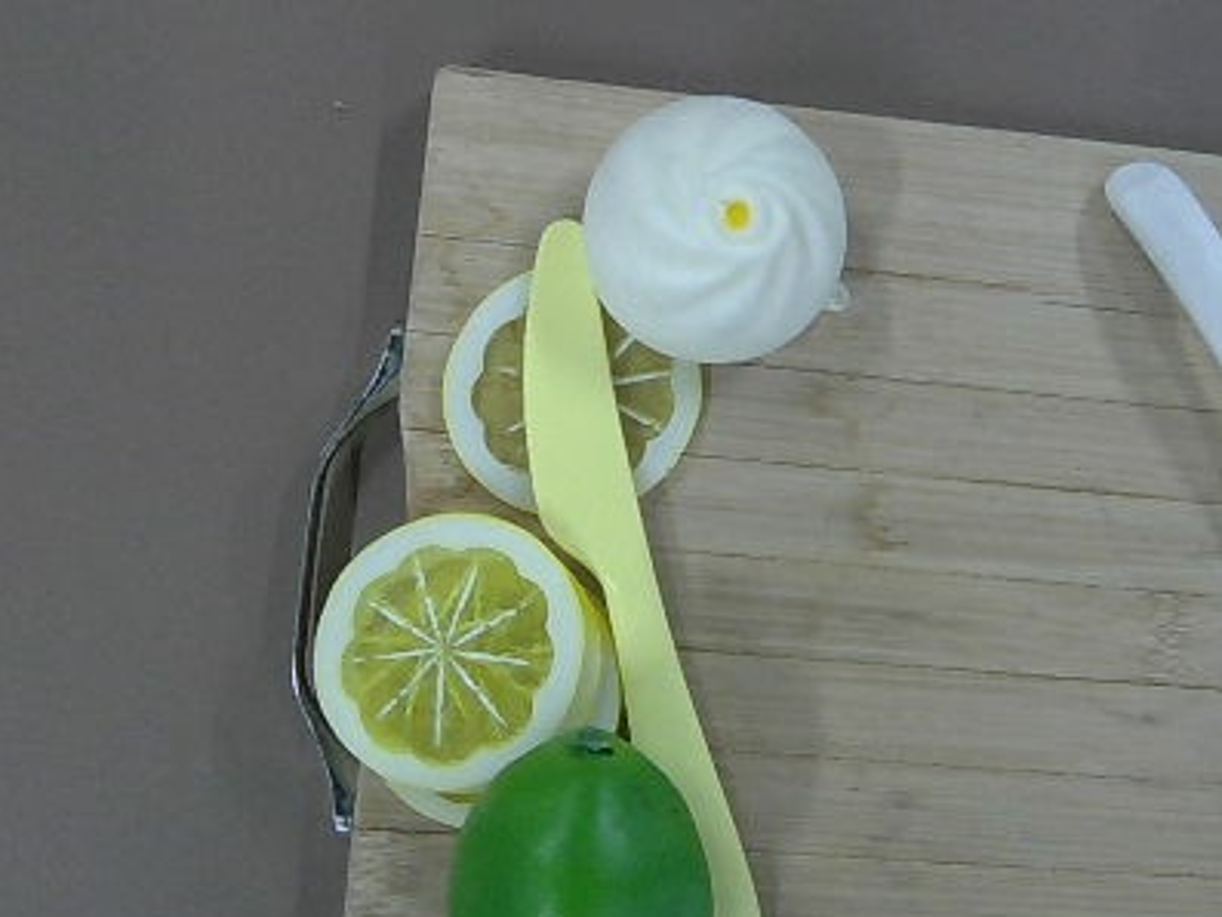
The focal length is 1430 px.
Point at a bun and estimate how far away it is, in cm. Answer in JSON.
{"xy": [712, 232], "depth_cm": 30.2}
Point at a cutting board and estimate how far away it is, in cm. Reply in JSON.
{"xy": [983, 792], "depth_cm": 34.2}
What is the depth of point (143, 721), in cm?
33.2
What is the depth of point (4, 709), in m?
0.33
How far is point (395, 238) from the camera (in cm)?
34.6
